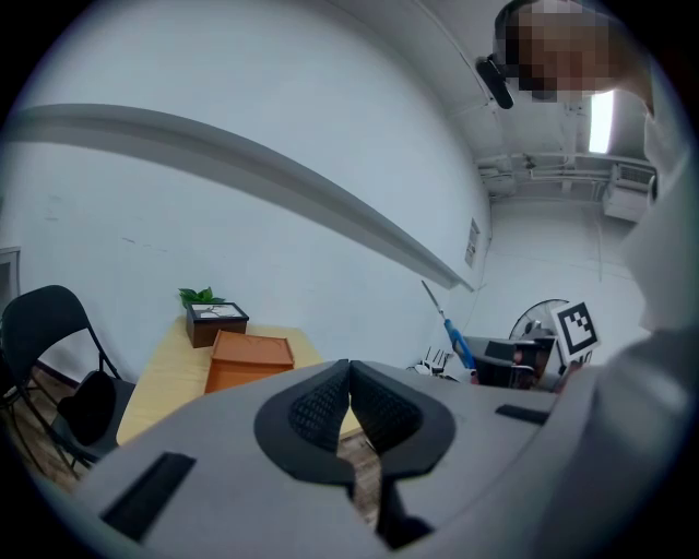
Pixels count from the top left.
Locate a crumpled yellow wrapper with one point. not in frame
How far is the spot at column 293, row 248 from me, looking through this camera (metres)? 0.79
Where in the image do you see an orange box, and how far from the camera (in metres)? column 248, row 361, 0.40 m
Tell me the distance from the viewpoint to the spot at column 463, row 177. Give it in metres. 1.47
